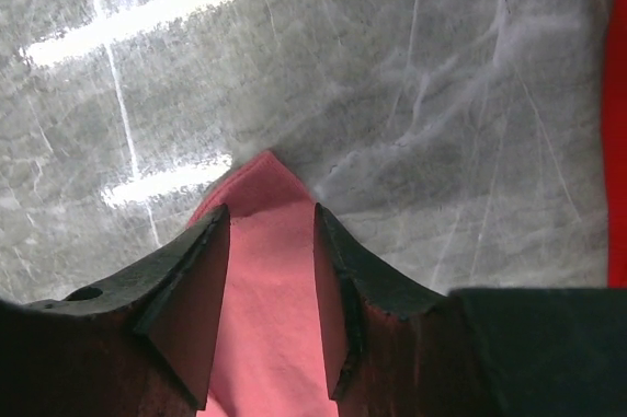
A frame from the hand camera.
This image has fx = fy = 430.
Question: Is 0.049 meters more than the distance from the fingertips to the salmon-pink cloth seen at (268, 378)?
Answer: no

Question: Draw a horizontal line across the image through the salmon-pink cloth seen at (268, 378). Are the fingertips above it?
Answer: yes

